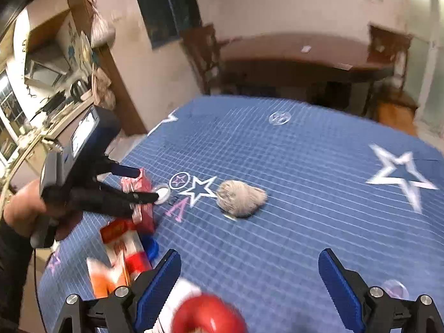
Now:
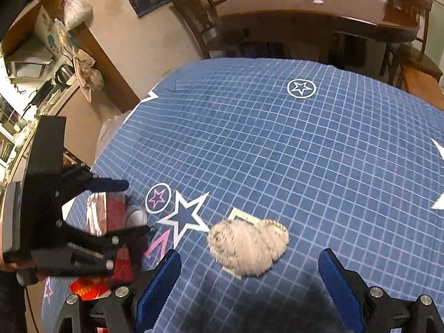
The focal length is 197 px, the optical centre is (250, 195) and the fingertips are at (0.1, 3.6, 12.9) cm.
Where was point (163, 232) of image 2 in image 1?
[182, 199]
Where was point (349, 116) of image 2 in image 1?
[310, 134]
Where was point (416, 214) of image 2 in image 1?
[353, 186]
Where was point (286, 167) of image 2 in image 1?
[267, 163]
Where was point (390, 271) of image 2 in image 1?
[337, 218]
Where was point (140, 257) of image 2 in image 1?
[162, 216]
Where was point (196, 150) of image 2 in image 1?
[208, 154]
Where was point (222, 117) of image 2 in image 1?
[226, 135]
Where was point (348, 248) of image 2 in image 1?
[306, 204]
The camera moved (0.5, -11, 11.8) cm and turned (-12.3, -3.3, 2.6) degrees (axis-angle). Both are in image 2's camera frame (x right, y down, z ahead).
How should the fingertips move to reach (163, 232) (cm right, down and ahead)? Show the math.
Match in image 1: (182, 199)
Lens distortion: small
Without the rotation = (182, 199) rotated by (12.3, 3.3, -2.6) degrees = (193, 159)
Parallax in y = 159 − 232 = -73 px
Pixels from centre = 159 − 195 = -36 px
Depth = (focal length × move down − pixels from centre × move ahead) ÷ parallax = (197 × (-11) − (-36) × 11.8) ÷ (-73) = (-2167 − (-424.8)) ÷ (-73) = -1742.2 ÷ (-73) = 23.9 cm
Right of the camera ≈ -11.5 cm
Down from the camera ≈ 4.8 cm
Offset = (right, down, depth) − fingertips = (-11.5, 4.8, 23.9) − (0.1, 3.6, 12.9) = (-11.6, 1.2, 11.0) cm
Between the fingers? no
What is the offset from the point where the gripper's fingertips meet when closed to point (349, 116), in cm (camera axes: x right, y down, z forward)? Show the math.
Match in image 1: (310, 134)
Lens distortion: too large to triangulate
Estimated depth ≈ 24.2 cm
Right of the camera ≈ 14.2 cm
Down from the camera ≈ -11.5 cm
Offset = (right, down, depth) − fingertips = (14.2, -11.5, 24.2) − (0.1, 3.6, 12.9) = (14.1, -15.1, 11.3) cm
Between the fingers? no
